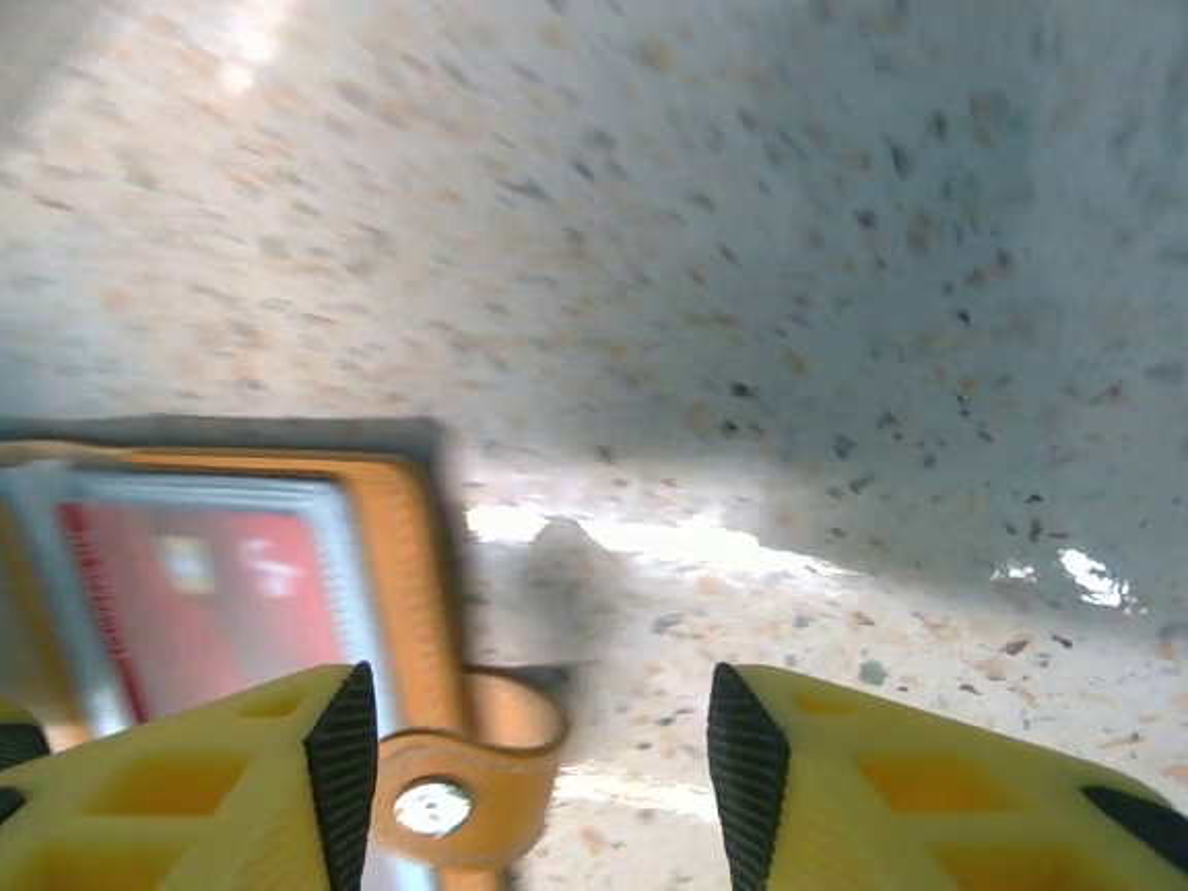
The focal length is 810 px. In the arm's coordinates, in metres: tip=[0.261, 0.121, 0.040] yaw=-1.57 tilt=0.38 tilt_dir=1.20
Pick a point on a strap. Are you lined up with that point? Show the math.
Strap: pixel (456, 778)
Spot straight below the gripper: (614, 574)
Error right in the picture ≈ -0.020 m
Error up in the picture ≈ -0.031 m
Picture right, in the arm's axes = (cos(yaw), sin(yaw)) = (cos(-1.57), sin(-1.57)) = (0.001, -1.000)
Picture up, in the arm's axes = (-sin(yaw), cos(yaw)) = (1.000, 0.001)
Move = error right * picture right + error up * picture up = -0.020 * (0.001, -1.000) + (-0.031) * (1.000, 0.001) = (-0.031, 0.020) m
Target = tip + move = (0.261, 0.121) + (-0.031, 0.020) = (0.230, 0.141) m
Distance to move = sqrt((-0.031)^2 + 0.020^2) = 0.037 m
Lined up (within 0.02 m)? 0.037 >= 0.02, so no
